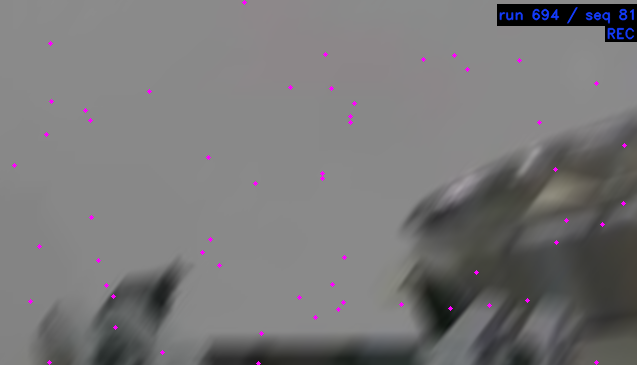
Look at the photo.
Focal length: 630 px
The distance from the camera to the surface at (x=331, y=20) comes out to 0.74 metres.
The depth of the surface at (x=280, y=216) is 0.74 metres.
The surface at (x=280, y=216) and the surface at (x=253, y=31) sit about 0.22 metres from each other.
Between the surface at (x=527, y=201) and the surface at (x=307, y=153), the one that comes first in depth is the surface at (x=527, y=201).
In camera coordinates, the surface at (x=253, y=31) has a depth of 0.73 metres.
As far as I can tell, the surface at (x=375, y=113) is 0.75 metres from the camera.
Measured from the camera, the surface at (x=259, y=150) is 0.73 metres away.
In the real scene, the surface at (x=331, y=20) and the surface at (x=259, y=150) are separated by 0.18 metres, point to point.
